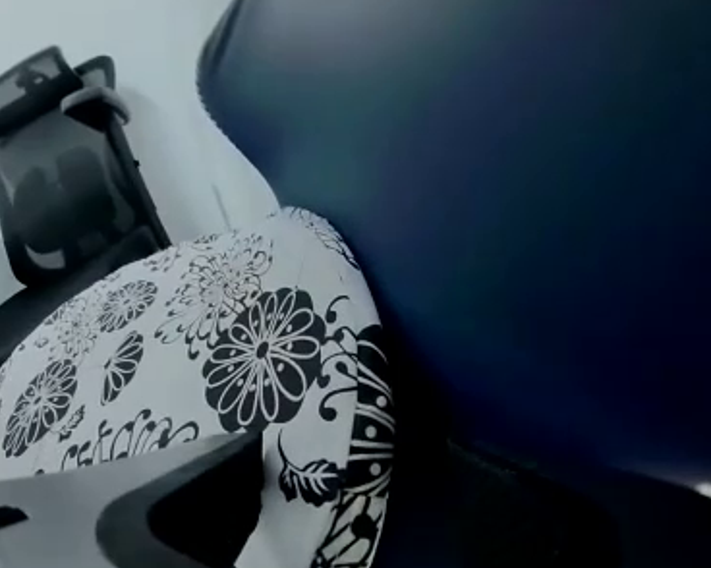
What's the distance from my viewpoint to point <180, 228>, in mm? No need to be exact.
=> 940
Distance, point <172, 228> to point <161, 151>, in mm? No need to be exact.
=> 269
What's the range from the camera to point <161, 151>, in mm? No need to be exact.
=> 813
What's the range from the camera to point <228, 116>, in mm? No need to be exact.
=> 258
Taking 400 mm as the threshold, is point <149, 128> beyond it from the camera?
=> Yes
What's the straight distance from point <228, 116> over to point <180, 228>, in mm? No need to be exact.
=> 844
